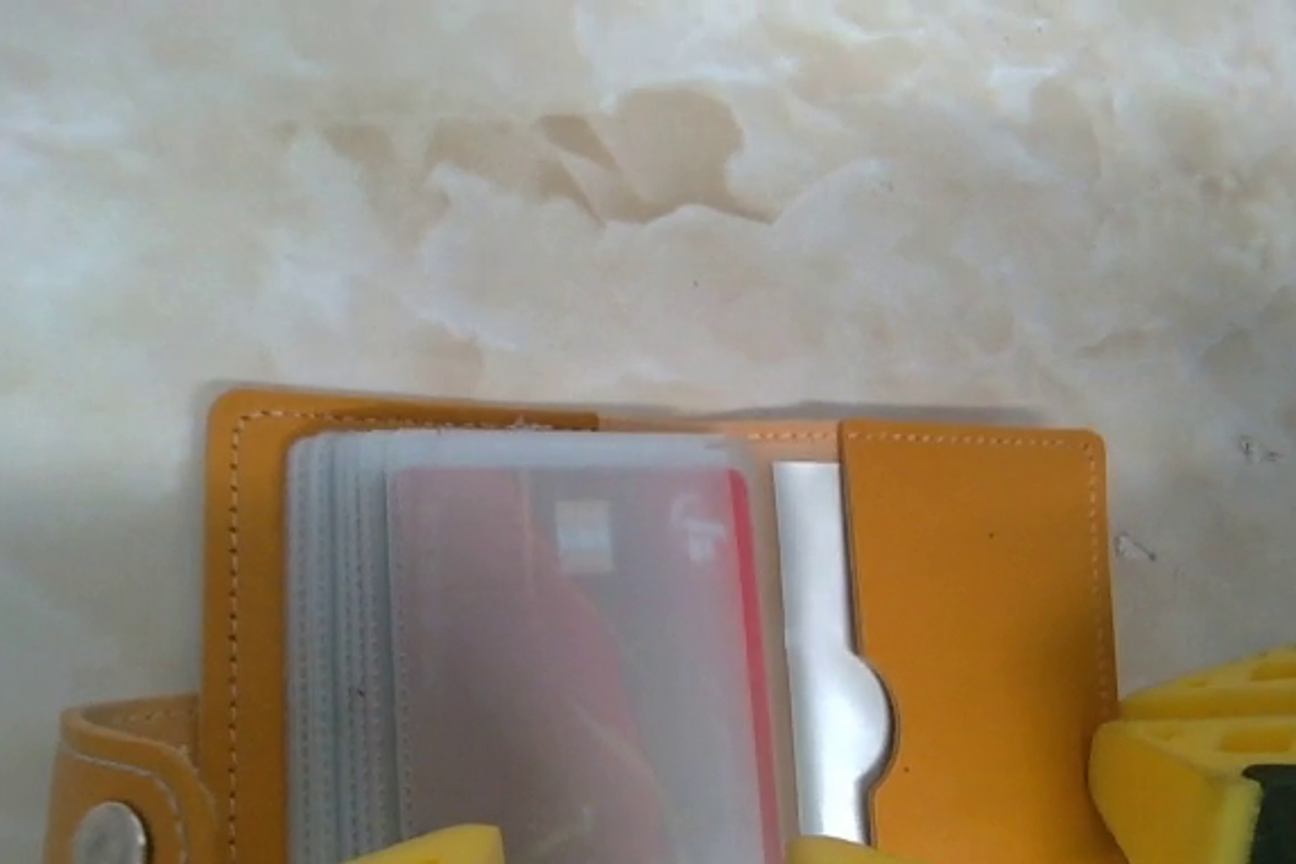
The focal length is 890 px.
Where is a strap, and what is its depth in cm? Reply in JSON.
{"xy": [123, 752], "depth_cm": 11.5}
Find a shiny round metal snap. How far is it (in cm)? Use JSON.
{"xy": [107, 847], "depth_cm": 11.3}
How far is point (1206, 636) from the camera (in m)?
0.195
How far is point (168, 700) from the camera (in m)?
0.118
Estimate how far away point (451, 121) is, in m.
0.147
